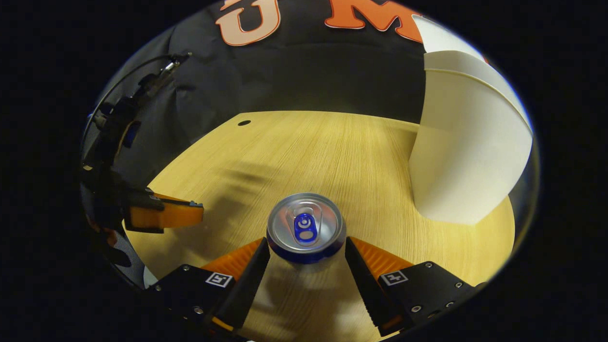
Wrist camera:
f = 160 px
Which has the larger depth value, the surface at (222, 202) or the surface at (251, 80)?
surface at (251, 80)

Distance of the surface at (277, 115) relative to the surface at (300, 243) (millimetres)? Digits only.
548

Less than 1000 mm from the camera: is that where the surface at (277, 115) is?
Yes

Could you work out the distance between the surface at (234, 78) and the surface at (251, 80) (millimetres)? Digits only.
87

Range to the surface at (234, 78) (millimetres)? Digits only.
495

